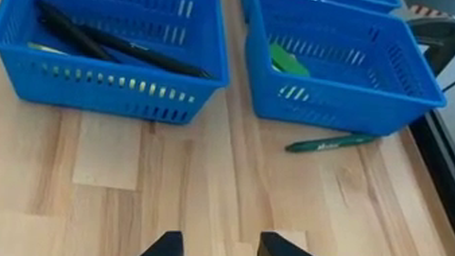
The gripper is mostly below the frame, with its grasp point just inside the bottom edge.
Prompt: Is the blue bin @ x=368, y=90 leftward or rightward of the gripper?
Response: right

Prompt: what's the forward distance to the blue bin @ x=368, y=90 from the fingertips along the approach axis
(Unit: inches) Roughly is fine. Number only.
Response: 9

